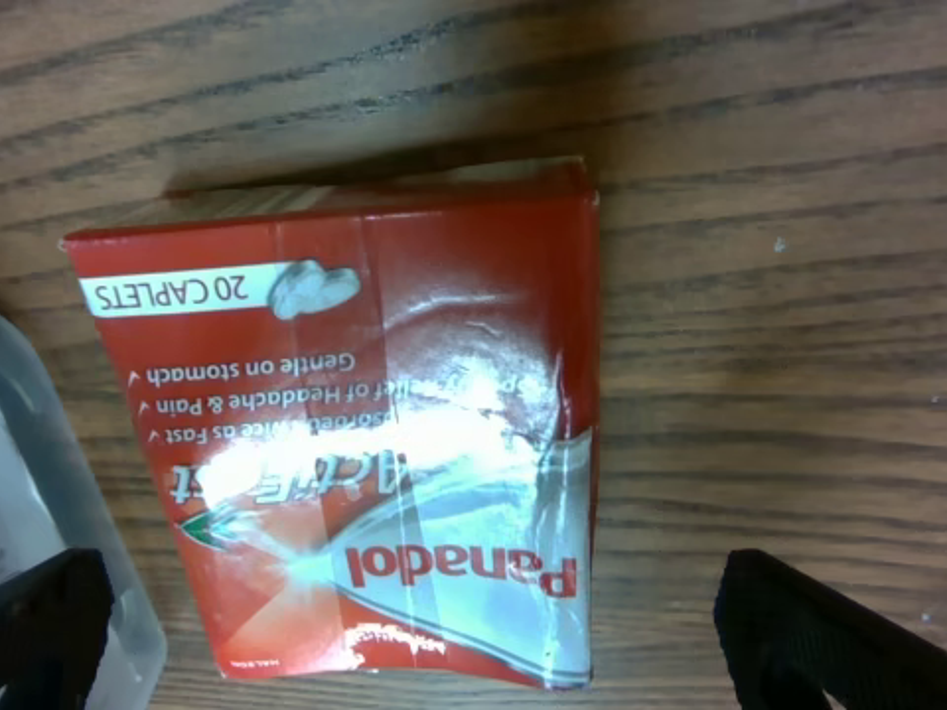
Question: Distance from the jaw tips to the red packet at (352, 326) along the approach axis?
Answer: 0.3 inches

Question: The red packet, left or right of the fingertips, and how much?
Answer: left 0.3 inches

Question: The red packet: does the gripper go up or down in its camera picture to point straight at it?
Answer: up

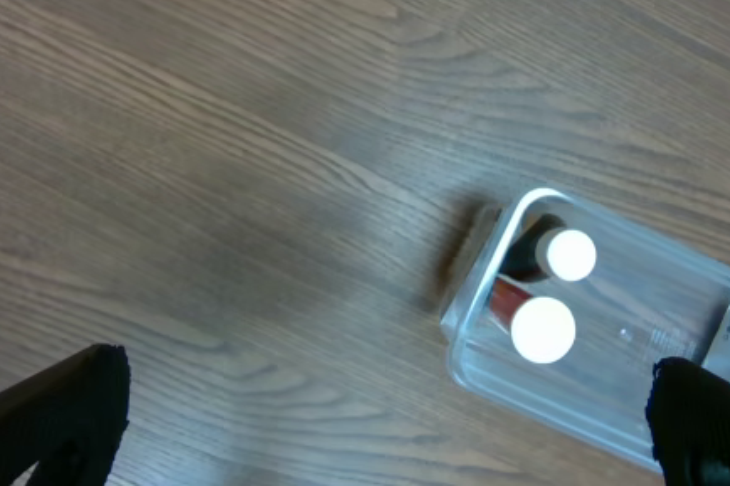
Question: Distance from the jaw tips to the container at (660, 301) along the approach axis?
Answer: 11.1 inches

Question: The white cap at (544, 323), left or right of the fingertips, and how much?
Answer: right 3.2 inches

